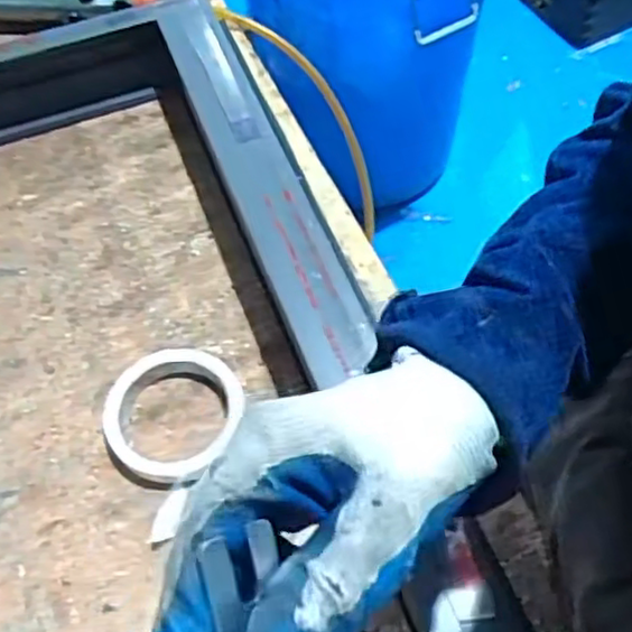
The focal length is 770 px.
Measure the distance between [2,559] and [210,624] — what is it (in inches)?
13.50

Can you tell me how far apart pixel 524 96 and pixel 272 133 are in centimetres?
133.8

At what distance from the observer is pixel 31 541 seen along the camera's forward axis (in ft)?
1.673

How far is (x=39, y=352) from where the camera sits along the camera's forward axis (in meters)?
0.583

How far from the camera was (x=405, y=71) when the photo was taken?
52.10 inches

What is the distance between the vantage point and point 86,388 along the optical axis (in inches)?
22.28

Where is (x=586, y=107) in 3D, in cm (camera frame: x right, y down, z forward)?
(62.6, -48.3, 177.0)

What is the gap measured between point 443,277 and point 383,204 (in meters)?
0.198

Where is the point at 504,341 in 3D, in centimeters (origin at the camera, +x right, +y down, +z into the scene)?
(6.7, 0.9, 27.0)

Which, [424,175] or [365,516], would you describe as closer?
[365,516]

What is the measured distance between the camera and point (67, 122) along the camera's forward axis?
0.708m

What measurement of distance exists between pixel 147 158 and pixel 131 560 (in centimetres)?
34.2

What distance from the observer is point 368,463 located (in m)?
0.233

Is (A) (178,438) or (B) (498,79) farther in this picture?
(B) (498,79)

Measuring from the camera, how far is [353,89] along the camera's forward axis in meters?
1.307

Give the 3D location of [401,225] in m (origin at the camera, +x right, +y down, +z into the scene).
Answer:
(0.177, -0.185, 1.581)

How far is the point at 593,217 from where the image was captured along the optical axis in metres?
0.326

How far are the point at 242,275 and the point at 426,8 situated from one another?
2.471 ft

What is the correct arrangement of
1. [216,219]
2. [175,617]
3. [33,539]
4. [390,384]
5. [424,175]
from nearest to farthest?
[175,617], [390,384], [33,539], [216,219], [424,175]

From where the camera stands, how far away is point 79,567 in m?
0.502

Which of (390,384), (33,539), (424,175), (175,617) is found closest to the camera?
(175,617)

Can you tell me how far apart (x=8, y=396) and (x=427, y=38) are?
930mm
